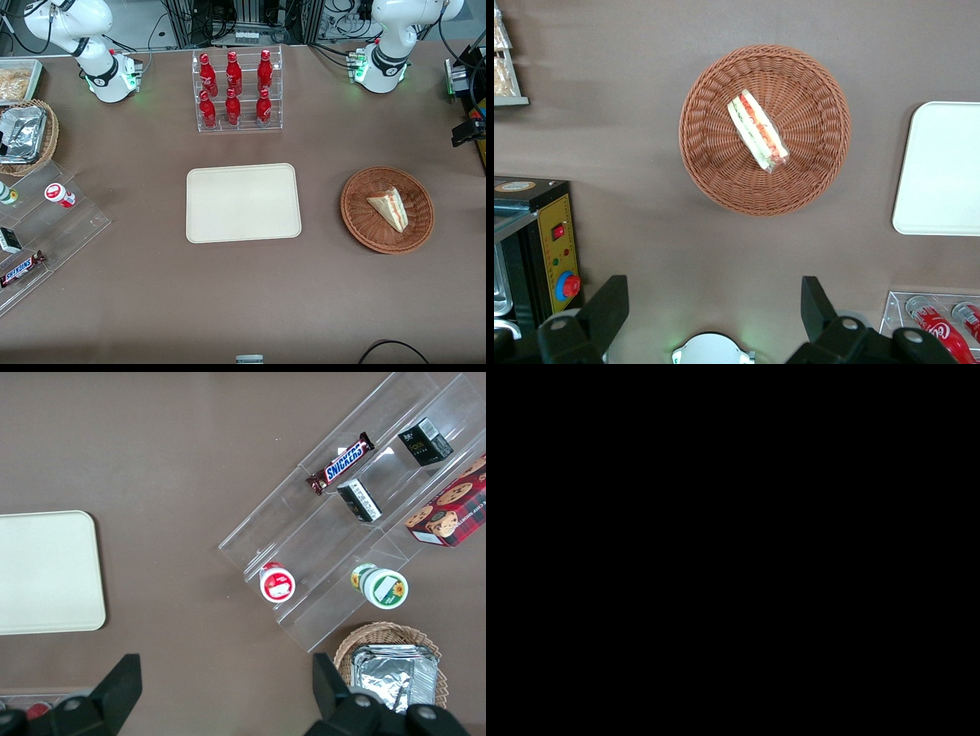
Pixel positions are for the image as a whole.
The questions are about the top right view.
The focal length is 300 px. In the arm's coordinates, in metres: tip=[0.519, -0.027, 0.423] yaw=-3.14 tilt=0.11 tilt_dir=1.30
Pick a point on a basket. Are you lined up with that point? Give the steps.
Basket: at (813, 178)
Spot straight below the gripper: (737, 154)
Error right in the image ≈ 0.139 m
Error up in the image ≈ -0.041 m
Image right, in the arm's axes = (cos(yaw), sin(yaw)) = (cos(-3.14), sin(-3.14)) = (-1.000, -0.002)
Image up, in the arm's axes = (-sin(yaw), cos(yaw)) = (0.002, -1.000)
Move = error right · image right + error up · image up = 0.139 · (-1.000, -0.002) + (-0.041) · (0.002, -1.000) = (-0.139, 0.041) m
New position = tip + move = (0.519, -0.027) + (-0.139, 0.041) = (0.380, 0.014) m
Distance to move = √((-0.139)² + 0.041²) = 0.145 m
Lined up (within 0.02 m)? 0.145 ≥ 0.02, so no
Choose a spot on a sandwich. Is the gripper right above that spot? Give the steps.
Sandwich: at (757, 131)
Spot straight below the gripper: (737, 154)
Error right in the image ≈ 0.034 m
Error up in the image ≈ 0.051 m
Image right, in the arm's axes = (cos(yaw), sin(yaw)) = (cos(-3.14), sin(-3.14)) = (-1.000, -0.002)
Image up, in the arm's axes = (-sin(yaw), cos(yaw)) = (0.002, -1.000)
Move = error right · image right + error up · image up = 0.034 · (-1.000, -0.002) + 0.051 · (0.002, -1.000) = (-0.034, -0.051) m
New position = tip + move = (0.519, -0.027) + (-0.034, -0.051) = (0.485, -0.078) m
Distance to move = √((-0.034)² + (-0.051)²) = 0.061 m
Lined up (within 0.02 m)? 0.061 ≥ 0.02, so no
